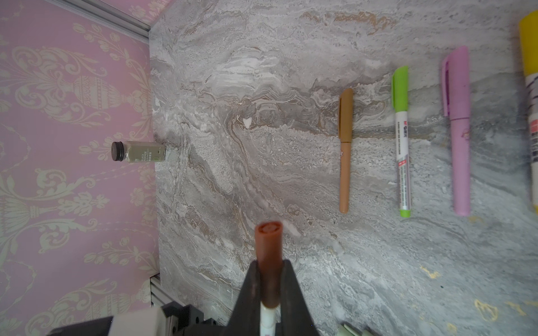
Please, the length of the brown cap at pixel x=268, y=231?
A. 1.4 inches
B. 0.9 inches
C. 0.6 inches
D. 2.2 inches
A

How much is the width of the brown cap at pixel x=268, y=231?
0.4 inches

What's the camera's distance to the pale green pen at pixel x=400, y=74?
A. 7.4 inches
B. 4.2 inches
A

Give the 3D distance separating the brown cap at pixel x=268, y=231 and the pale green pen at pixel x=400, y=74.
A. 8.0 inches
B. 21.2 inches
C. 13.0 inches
A

